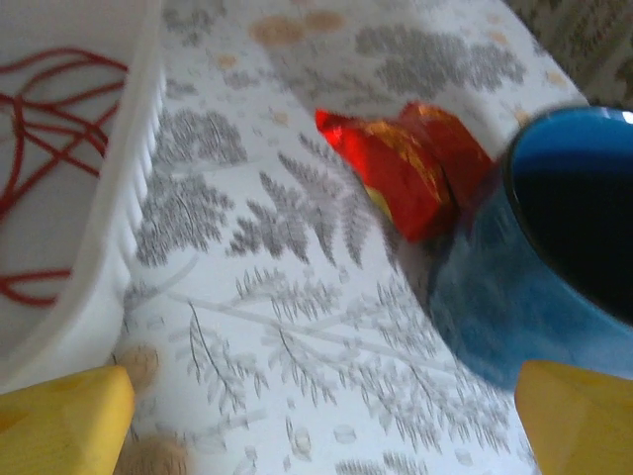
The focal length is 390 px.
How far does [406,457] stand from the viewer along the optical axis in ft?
0.486

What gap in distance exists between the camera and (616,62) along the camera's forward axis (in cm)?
31.5

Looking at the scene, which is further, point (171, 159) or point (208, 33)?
point (208, 33)

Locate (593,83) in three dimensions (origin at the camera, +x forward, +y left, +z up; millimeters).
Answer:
(335, -241, 135)

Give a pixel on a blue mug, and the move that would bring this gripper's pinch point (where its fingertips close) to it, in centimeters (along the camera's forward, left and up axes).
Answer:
[564,247], offset (8.6, -11.3, 3.1)

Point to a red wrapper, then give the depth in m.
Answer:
(406, 163), 0.187 m

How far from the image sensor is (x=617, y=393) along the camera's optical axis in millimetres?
73

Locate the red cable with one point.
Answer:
(49, 109)

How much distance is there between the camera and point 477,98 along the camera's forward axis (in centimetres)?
26.8

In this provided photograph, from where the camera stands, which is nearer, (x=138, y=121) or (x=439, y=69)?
(x=138, y=121)

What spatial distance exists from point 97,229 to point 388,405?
12.6 cm

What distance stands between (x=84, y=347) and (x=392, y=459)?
117mm

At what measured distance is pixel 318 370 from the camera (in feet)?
0.533

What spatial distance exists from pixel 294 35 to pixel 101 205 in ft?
0.737

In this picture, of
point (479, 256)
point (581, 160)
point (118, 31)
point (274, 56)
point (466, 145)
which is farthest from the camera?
point (274, 56)

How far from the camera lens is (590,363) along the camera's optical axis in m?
0.109

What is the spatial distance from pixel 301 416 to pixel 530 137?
133 millimetres

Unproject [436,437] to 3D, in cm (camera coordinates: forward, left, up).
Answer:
(15.3, -4.7, -8.0)

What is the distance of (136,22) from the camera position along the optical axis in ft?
0.741

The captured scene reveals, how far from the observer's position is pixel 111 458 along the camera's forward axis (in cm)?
8.7
